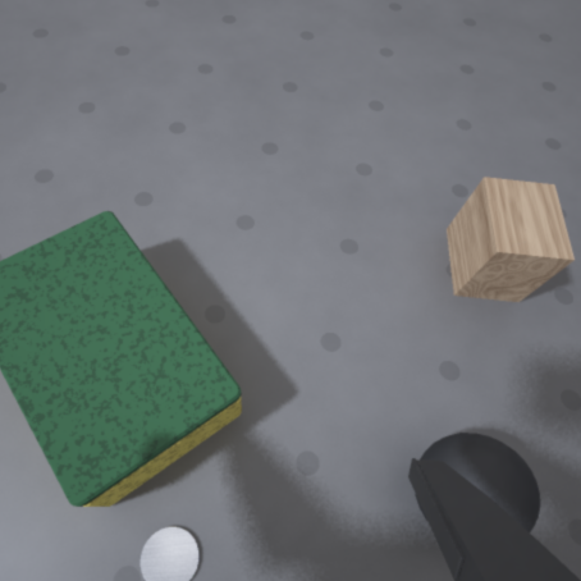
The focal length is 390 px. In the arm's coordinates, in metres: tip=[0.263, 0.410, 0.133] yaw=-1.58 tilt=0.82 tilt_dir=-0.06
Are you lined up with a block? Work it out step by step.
Block: at (507, 239)
Spot straight below the gripper: (219, 484)
Offset right in the picture ~ 0.127 m
Offset up in the picture ~ 0.103 m
Picture right, in the arm's axes = (cos(yaw), sin(yaw)) = (cos(-1.58), sin(-1.58)) = (-0.009, -1.000)
Picture up, in the arm's axes = (-sin(yaw), cos(yaw)) = (1.000, -0.009)
Move = offset right * picture right + offset up * picture up = 0.127 * (-0.009, -1.000) + 0.103 * (1.000, -0.009) = (0.102, -0.128) m
Target = tip + move = (0.263, 0.410) + (0.102, -0.128) = (0.365, 0.282) m
Length of the move = sqrt(0.102**2 + (-0.128)**2) = 0.164 m
Lined up (within 0.02 m)? 0.164 >= 0.02, so no
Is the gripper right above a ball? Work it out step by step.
Ball: at (492, 472)
Spot straight below the gripper: (219, 484)
Offset right in the picture ~ 0.095 m
Offset up in the picture ~ 0.003 m
Picture right, in the arm's axes = (cos(yaw), sin(yaw)) = (cos(-1.58), sin(-1.58)) = (-0.009, -1.000)
Picture up, in the arm's axes = (-sin(yaw), cos(yaw)) = (1.000, -0.009)
Move = offset right * picture right + offset up * picture up = 0.095 * (-0.009, -1.000) + 0.003 * (1.000, -0.009) = (0.002, -0.095) m
Target = tip + move = (0.263, 0.410) + (0.002, -0.095) = (0.265, 0.315) m
Length of the move = sqrt(0.002**2 + (-0.095)**2) = 0.095 m
Lined up (within 0.02 m)? 0.095 >= 0.02, so no
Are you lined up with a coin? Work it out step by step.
Coin: at (169, 559)
Spot straight below the gripper: (219, 484)
Offset right in the picture ~ -0.018 m
Offset up in the picture ~ -0.028 m
Picture right, in the arm's axes = (cos(yaw), sin(yaw)) = (cos(-1.58), sin(-1.58)) = (-0.009, -1.000)
Picture up, in the arm's axes = (-sin(yaw), cos(yaw)) = (1.000, -0.009)
Move = offset right * picture right + offset up * picture up = -0.018 * (-0.009, -1.000) + (-0.028) * (1.000, -0.009) = (-0.028, 0.018) m
Target = tip + move = (0.263, 0.410) + (-0.028, 0.018) = (0.235, 0.428) m
Length of the move = sqrt((-0.028)**2 + 0.018**2) = 0.033 m
Lined up (within 0.02 m)? 0.033 >= 0.02, so no
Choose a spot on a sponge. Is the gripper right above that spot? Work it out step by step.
Sponge: at (100, 358)
Spot straight below the gripper: (219, 484)
Offset right in the picture ~ -0.045 m
Offset up in the picture ~ 0.043 m
Picture right, in the arm's axes = (cos(yaw), sin(yaw)) = (cos(-1.58), sin(-1.58)) = (-0.009, -1.000)
Picture up, in the arm's axes = (-sin(yaw), cos(yaw)) = (1.000, -0.009)
Move = offset right * picture right + offset up * picture up = -0.045 * (-0.009, -1.000) + 0.043 * (1.000, -0.009) = (0.043, 0.045) m
Target = tip + move = (0.263, 0.410) + (0.043, 0.045) = (0.306, 0.455) m
Length of the move = sqrt(0.043**2 + 0.045**2) = 0.062 m
Lined up (within 0.02 m)? 0.062 >= 0.02, so no
